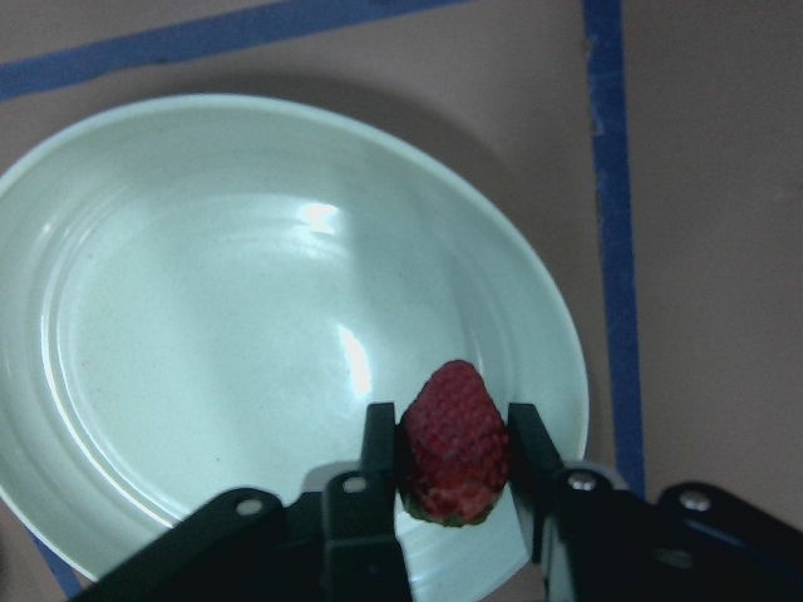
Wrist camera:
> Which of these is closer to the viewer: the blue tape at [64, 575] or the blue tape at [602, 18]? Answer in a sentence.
In the comparison between the blue tape at [64, 575] and the blue tape at [602, 18], the closer to the camera is the blue tape at [602, 18].
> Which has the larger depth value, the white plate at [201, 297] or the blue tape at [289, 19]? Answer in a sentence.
Seen from the camera, of the white plate at [201, 297] and the blue tape at [289, 19] the further one is the white plate.
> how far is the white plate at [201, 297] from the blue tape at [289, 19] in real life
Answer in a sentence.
The estimated distance from the white plate at [201, 297] to the blue tape at [289, 19] is 0.088 m.
